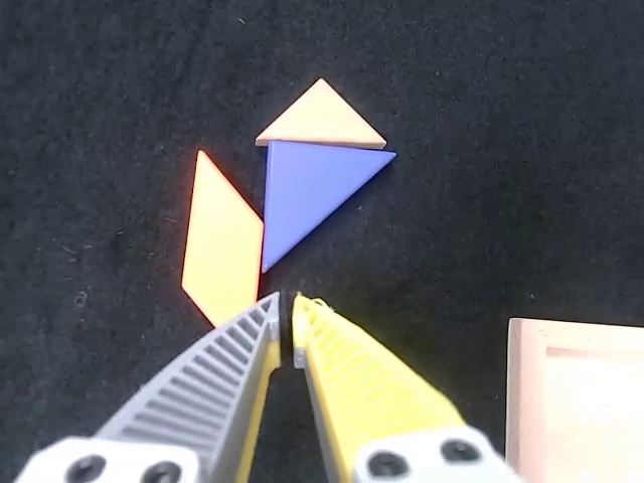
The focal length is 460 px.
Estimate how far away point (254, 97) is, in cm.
17.3
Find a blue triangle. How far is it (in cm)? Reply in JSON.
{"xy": [307, 191], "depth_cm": 16.4}
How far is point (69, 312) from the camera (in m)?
0.153
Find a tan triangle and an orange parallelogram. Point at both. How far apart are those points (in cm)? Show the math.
Tan triangle: pixel (322, 119), depth ≈ 16.9 cm
Orange parallelogram: pixel (223, 243), depth ≈ 15.8 cm
Difference in the image plane ≈ 5.7 cm
Depth difference = 16.9 - 15.8 = 1.1 cm
Straight-line distance = √(difference in the image plane² + depth difference²) = √(5.7² + 1.1²) = 5.8 cm
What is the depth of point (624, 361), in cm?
17.8
